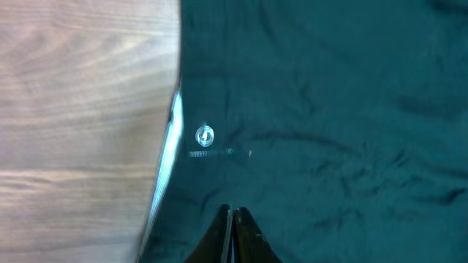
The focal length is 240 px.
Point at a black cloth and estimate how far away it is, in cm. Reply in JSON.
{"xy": [325, 80], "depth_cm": 26.2}
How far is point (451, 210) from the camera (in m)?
0.32
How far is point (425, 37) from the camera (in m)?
0.28
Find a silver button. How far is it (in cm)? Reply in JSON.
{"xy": [205, 134], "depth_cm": 24.1}
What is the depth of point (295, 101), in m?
0.26
